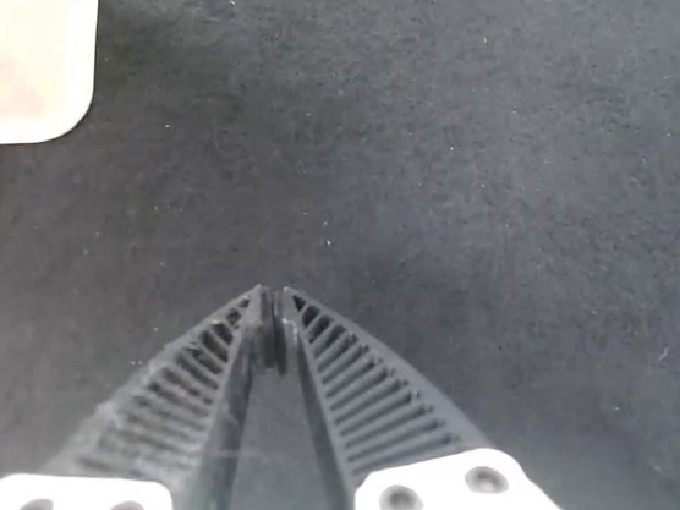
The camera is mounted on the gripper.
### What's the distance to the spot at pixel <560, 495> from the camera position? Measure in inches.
6.2 inches.

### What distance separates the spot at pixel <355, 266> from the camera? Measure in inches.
6.7 inches.

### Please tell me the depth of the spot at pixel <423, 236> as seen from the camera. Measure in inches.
6.8 inches.

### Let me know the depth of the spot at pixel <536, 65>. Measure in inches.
7.4 inches.

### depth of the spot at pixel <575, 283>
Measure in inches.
6.7 inches.

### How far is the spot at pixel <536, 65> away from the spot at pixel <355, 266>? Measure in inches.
3.6 inches.

